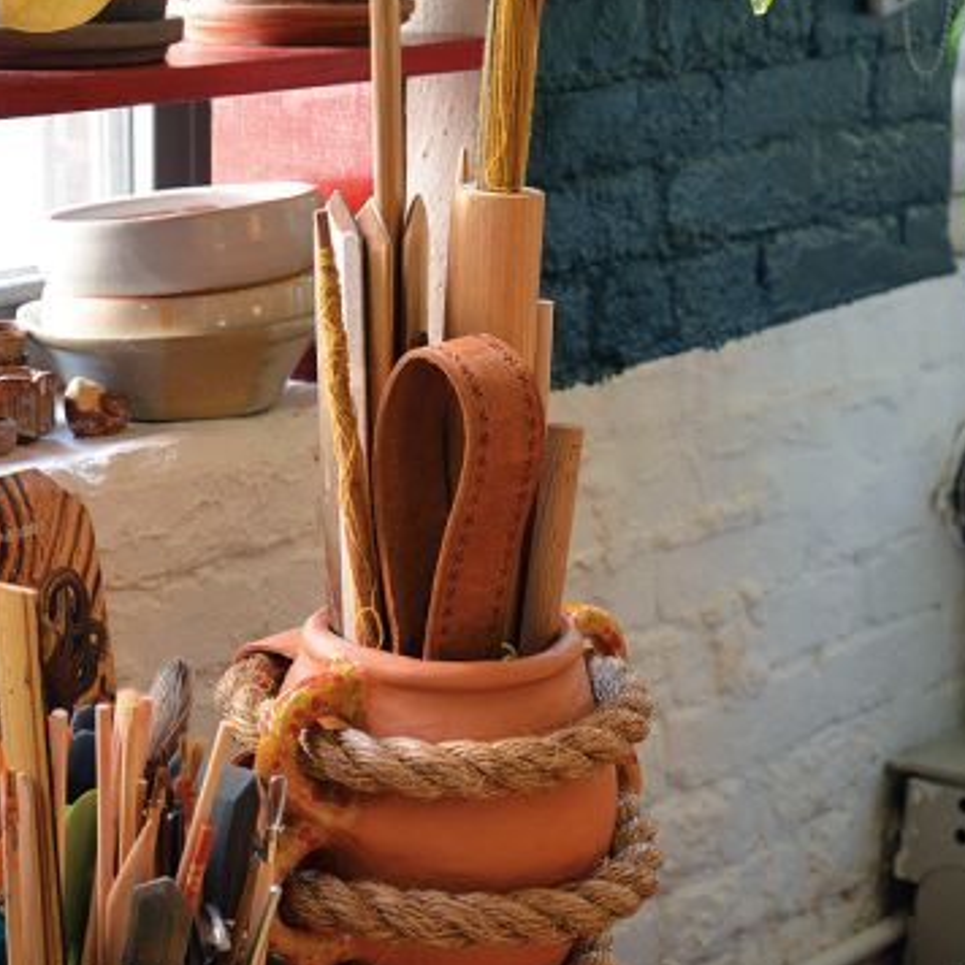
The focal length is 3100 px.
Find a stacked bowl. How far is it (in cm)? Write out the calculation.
Pixel: (180, 296)
Edges: (17, 315), (313, 280)
Size in pixels = sqrt((313 - 17)**2 + (315 - 280)**2) = 298 px
Physical size ~ 18.9 cm
Distance = focal length * physical size / size in pixels = 3100 * 18.9 / 298 = 196.6 cm
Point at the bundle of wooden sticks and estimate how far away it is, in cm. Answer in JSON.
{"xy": [445, 351], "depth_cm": 155.2}
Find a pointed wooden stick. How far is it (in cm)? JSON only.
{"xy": [388, 50], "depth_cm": 160.0}
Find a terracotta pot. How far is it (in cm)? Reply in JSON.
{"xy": [440, 852], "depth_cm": 157.6}
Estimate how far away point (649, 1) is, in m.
2.308
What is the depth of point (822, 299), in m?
2.594
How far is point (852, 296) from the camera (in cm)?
263.7
